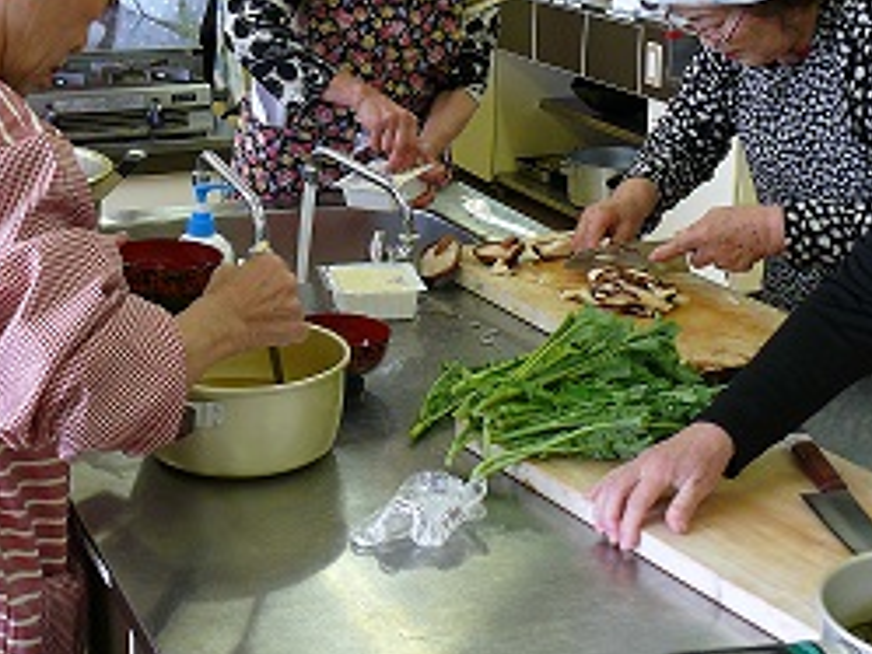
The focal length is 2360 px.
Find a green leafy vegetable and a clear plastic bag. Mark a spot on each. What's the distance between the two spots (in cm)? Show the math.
Green leafy vegetable: at (569, 396), depth ≈ 238.9 cm
Clear plastic bag: at (421, 512), depth ≈ 222.7 cm
Offset across the image ≈ 17.9 cm
Depth offset = 238.9 − 222.7 = 16.2 cm
Total distance = √(offset across the image² + depth offset²) = √(17.9² + 16.2²) = 24.1 cm
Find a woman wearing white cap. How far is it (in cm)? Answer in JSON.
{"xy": [786, 85], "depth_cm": 284.9}
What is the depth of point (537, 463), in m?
2.322
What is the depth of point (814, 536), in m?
2.178
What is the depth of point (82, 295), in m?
1.967
